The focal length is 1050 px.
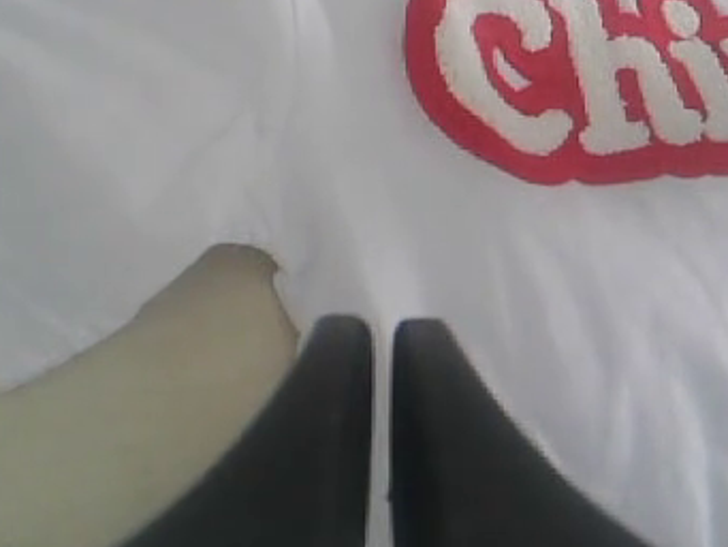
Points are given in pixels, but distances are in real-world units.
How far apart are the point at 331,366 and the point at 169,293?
0.202 metres

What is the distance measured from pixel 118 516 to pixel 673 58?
0.823 feet

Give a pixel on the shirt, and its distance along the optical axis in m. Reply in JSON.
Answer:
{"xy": [626, 298], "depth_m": 0.343}

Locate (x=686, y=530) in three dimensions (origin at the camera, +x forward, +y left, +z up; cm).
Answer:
(33.2, -9.9, -7.8)

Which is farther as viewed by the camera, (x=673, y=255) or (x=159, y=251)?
(x=673, y=255)

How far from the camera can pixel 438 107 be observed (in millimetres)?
333

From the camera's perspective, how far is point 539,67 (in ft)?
1.177

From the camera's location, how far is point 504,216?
331 mm

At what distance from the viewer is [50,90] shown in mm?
287

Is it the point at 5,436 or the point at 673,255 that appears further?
the point at 673,255

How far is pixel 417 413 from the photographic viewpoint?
0.301 ft

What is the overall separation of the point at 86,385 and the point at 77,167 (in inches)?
2.23

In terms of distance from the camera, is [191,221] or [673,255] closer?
[191,221]

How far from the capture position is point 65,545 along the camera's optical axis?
270mm

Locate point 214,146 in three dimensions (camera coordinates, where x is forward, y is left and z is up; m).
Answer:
(0.296, 0.042, 0.036)

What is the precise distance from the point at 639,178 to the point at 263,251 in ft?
0.458

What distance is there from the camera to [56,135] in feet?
0.925

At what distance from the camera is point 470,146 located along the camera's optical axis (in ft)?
1.090
